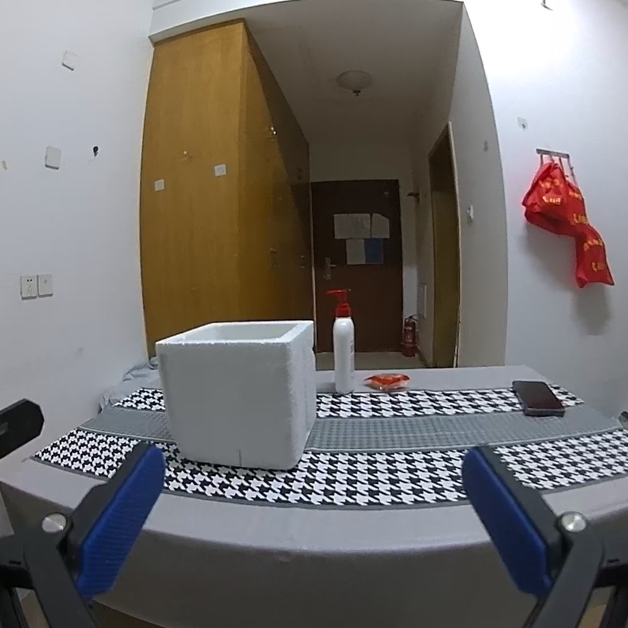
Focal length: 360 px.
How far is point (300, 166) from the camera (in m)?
3.350
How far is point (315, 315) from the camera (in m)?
4.292
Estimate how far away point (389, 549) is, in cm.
27.6
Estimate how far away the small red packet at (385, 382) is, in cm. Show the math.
Actual size ≈ 8.7 cm
Edges: (365, 382), (408, 382)
Size in the image = 408 - 365 = 43 px
Distance from the camera = focal length * actual size / size in the image = 360 * 8.7 / 43 = 72.8 cm
